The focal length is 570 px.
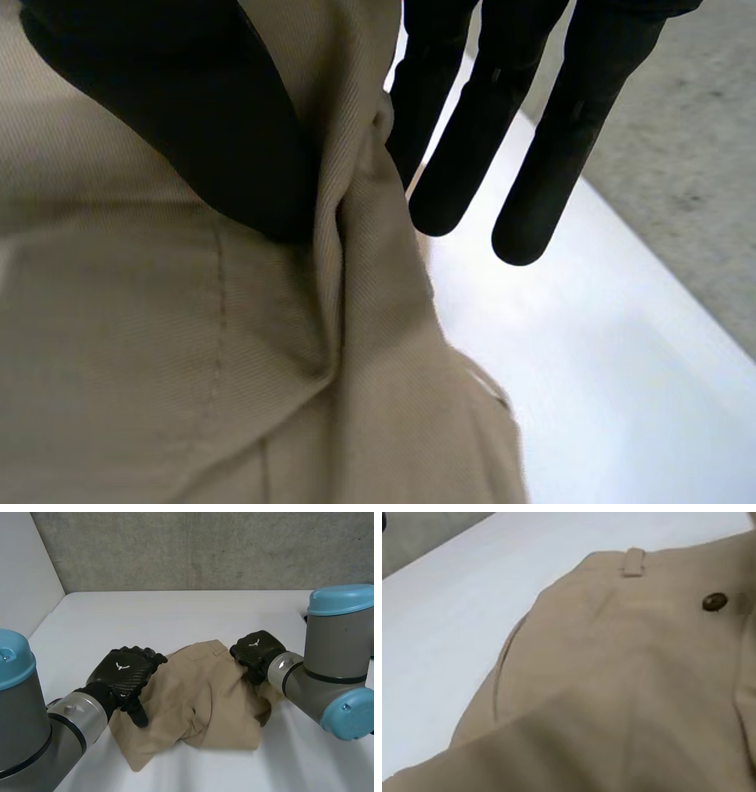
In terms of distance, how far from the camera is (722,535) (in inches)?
18.71

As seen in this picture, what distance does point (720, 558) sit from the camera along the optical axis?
16.36 inches

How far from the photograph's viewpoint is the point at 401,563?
76.9 cm

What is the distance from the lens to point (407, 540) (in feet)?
2.514

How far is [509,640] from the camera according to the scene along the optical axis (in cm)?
42.1

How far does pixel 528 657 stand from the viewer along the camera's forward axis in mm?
390
